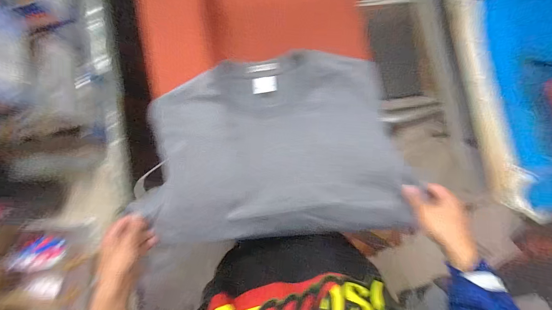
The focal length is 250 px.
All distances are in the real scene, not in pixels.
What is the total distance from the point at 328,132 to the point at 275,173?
127 mm

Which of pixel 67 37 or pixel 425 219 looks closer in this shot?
pixel 425 219

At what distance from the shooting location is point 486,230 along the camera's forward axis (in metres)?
1.361

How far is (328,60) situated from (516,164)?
318mm

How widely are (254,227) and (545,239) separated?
6.799 feet

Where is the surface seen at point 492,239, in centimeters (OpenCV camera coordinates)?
(114.5, 44.9, 133.3)

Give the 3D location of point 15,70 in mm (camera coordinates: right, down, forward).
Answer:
(-429, -139, 414)

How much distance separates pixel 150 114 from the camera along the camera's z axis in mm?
455

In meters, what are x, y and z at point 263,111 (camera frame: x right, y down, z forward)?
(-0.022, -0.080, 0.459)

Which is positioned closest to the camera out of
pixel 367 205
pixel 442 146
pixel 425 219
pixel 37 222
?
pixel 425 219

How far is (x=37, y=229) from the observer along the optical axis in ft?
1.746

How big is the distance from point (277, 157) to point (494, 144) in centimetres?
33.2

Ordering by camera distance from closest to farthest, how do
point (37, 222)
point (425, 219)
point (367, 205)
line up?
point (425, 219)
point (367, 205)
point (37, 222)

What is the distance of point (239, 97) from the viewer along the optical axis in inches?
17.86

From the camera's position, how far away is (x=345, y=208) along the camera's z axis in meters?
0.471

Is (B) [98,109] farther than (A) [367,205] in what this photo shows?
Yes

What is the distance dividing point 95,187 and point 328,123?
0.537 metres

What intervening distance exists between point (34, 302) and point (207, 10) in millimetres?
675

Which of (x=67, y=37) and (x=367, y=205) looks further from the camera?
(x=67, y=37)

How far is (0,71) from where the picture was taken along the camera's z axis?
39.5cm

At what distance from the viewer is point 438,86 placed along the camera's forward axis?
1.730ft

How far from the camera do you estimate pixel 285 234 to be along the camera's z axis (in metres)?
0.485

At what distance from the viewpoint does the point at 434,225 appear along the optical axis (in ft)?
1.325
